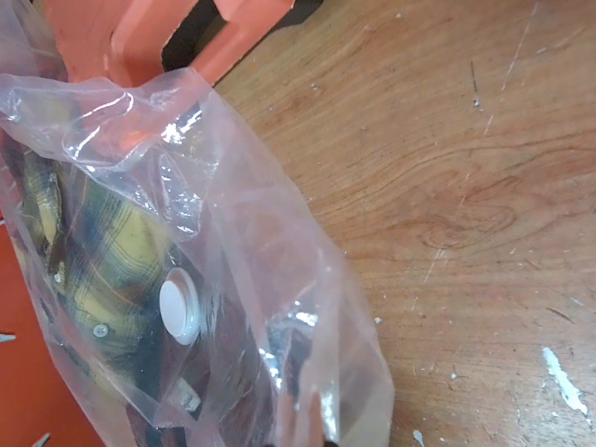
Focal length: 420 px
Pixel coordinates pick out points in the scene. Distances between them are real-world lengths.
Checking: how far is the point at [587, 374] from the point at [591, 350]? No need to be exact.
About 1 centimetre apart.
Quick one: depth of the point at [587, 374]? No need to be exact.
17 centimetres, roughly.
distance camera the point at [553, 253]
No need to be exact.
I'd say 17 centimetres.
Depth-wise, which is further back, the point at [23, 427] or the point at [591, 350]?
I'd go with the point at [23, 427].
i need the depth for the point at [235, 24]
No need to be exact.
I'd say 20 centimetres.
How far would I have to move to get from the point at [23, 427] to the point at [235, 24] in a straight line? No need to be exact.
74 centimetres
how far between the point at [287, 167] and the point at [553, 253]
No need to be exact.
It's about 15 centimetres.
